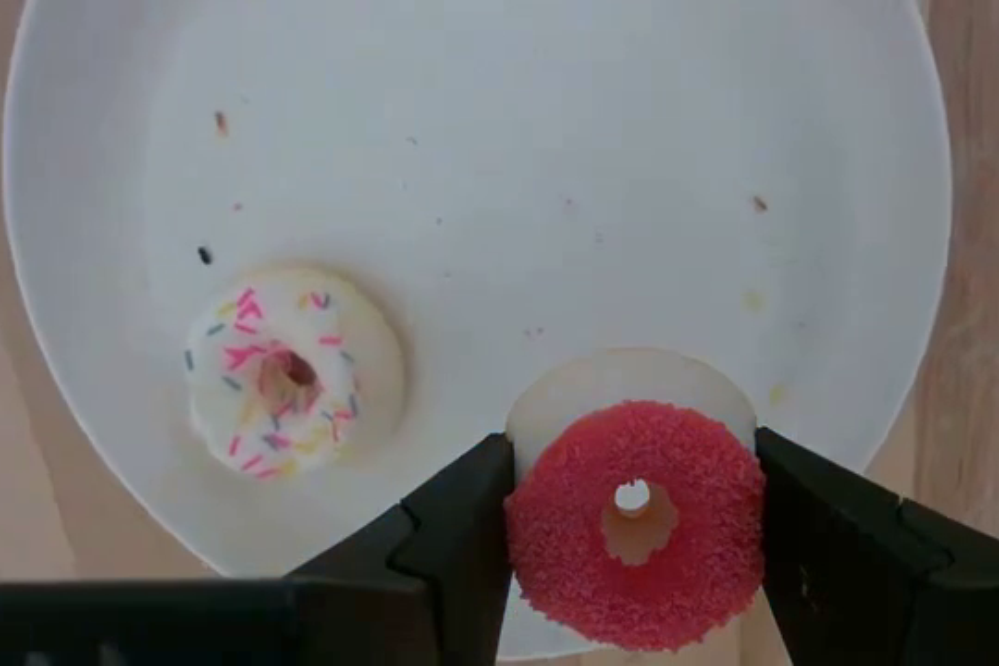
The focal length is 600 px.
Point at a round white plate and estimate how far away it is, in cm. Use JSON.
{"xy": [524, 185], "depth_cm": 13.9}
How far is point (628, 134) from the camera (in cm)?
13.6
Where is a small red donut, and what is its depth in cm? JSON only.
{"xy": [631, 524], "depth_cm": 9.0}
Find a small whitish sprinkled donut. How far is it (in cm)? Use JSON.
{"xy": [296, 370], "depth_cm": 13.4}
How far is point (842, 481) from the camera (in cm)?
8.1
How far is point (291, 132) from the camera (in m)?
0.14
